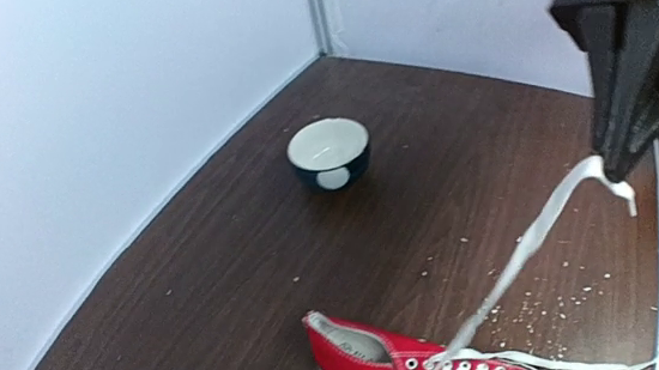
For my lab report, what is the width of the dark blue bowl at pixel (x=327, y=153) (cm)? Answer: 11.0 centimeters
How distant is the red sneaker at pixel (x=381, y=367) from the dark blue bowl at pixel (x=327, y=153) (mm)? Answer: 334 millimeters
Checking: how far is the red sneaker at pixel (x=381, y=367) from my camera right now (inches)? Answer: 12.9 inches
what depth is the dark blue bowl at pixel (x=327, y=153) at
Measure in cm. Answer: 57.7 centimeters
